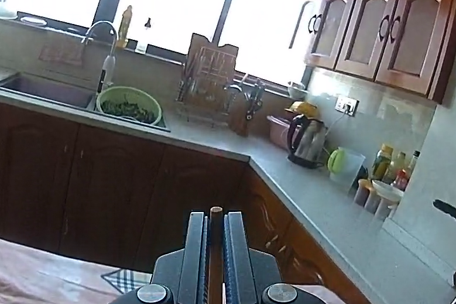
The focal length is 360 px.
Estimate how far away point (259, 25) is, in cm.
220.3
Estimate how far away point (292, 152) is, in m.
1.729
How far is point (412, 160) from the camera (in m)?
1.329
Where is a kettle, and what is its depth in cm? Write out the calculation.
Position in the image: (305, 136)
Endpoints: (286, 137), (324, 144)
Span in pixels = √((324 - 286)² + (144 - 137)²) = 39 px
Physical span ≈ 18.7 cm
Depth = focal length · physical span / span in pixels = 360 · 18.7 / 39 = 172.6 cm
